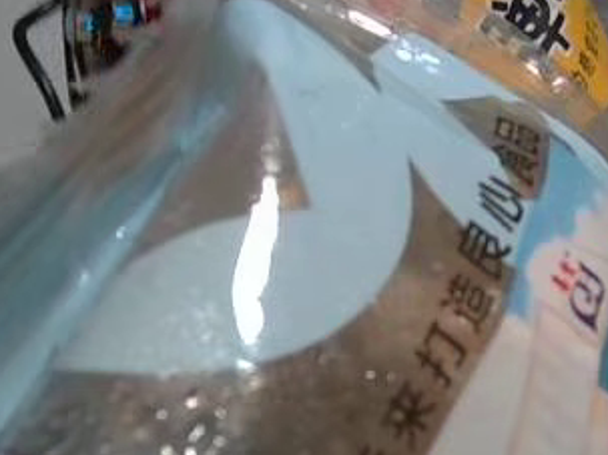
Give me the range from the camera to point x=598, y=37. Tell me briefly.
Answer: The camera is separated from point x=598, y=37 by 0.092 m.
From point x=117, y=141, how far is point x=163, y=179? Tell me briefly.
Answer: The actual distance between point x=117, y=141 and point x=163, y=179 is close to 0.008 m.
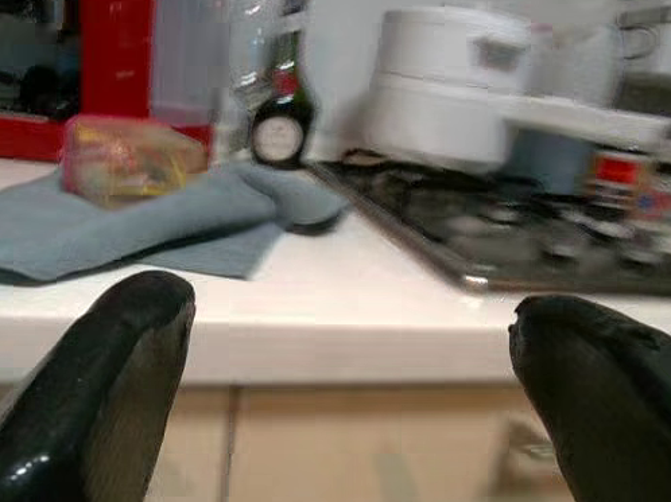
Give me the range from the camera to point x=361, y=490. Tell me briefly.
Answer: The camera is separated from point x=361, y=490 by 0.328 m.
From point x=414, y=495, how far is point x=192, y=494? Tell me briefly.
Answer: The actual distance between point x=414, y=495 and point x=192, y=494 is close to 0.139 m.
